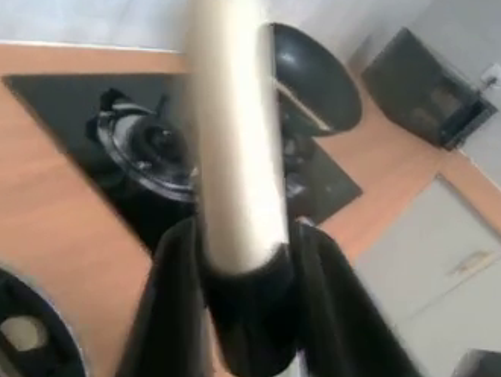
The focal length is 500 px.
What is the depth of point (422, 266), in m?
1.695
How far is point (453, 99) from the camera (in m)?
1.600
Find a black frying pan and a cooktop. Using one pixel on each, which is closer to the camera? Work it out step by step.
Black frying pan: at (319, 90), depth ≈ 107.4 cm
Cooktop: at (110, 114), depth ≈ 75.5 cm
Comparison: 75.5 < 107.4
Closer: cooktop
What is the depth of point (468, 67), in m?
1.785
